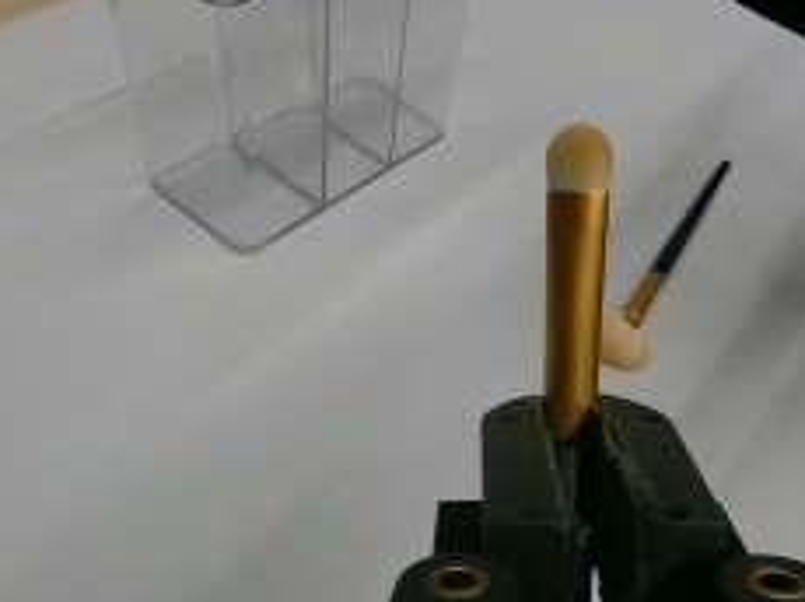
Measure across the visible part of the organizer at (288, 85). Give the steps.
Actual size ≈ 13.1 cm
Edges: (138, 122), (442, 122)
Size in pixels = 442 − 138 = 304 px
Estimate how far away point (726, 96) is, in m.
0.43
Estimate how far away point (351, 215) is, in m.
0.32
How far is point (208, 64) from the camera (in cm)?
23.7
